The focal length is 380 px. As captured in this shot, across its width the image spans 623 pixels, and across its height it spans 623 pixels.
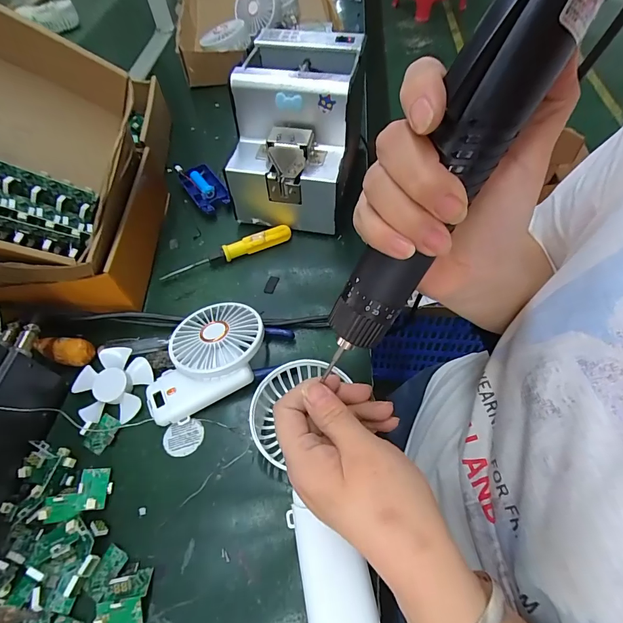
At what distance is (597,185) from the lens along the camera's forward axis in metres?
0.264

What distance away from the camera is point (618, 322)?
205 millimetres

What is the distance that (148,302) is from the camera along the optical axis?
40.9 centimetres

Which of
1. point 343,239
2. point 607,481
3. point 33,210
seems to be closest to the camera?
point 607,481

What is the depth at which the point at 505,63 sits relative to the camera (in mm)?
155

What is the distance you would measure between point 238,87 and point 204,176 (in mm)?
157

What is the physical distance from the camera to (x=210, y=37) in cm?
66.7

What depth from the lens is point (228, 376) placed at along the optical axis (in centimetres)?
33.3

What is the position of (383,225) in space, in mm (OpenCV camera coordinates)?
(34, -41, 181)

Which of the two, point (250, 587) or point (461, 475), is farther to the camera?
point (461, 475)

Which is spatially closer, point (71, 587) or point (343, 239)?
point (71, 587)

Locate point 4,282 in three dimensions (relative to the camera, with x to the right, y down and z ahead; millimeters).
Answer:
(-279, -26, 344)

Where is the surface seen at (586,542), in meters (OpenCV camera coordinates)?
(0.134, 0.112, 0.184)

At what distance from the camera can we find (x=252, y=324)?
357mm

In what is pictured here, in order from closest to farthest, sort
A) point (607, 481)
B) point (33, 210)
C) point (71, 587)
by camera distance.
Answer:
point (607, 481) < point (71, 587) < point (33, 210)

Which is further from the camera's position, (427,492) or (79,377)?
(79,377)

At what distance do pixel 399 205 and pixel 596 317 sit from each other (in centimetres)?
13.7

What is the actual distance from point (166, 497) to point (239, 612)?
0.323ft

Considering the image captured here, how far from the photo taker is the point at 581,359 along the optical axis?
214mm

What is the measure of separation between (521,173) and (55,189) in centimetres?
37.4

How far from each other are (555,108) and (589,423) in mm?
161

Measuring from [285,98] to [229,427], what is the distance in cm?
32.4

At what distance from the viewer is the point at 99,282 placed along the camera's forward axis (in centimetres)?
35.6
